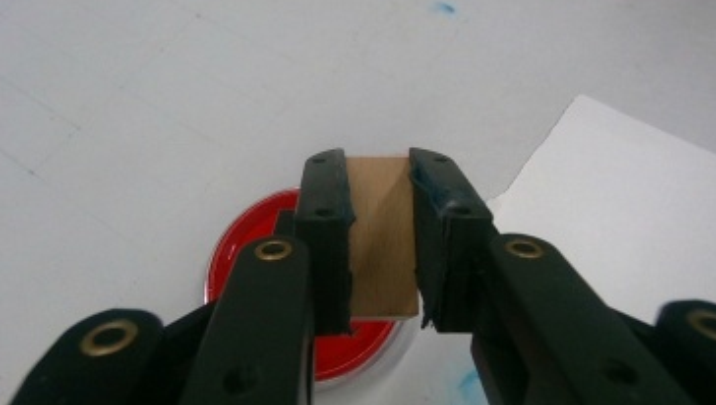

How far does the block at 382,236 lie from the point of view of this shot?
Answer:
Roughly 0.100 metres.
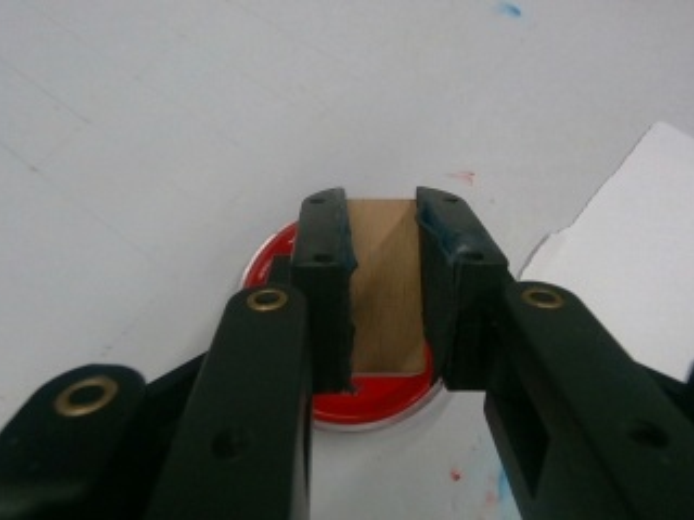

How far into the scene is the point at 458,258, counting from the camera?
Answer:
About 0.078 metres from the camera.
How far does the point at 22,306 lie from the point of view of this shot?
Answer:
It's 0.179 metres away.
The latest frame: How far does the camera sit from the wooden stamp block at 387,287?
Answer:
0.097 metres or so.
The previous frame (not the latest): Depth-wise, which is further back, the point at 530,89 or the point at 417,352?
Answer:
It would be the point at 530,89.
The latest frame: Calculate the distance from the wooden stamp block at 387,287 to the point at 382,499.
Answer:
roughly 0.092 metres
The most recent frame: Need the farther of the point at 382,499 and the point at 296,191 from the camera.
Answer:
Looks like the point at 296,191.
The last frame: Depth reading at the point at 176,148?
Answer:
Somewhere near 0.202 metres.
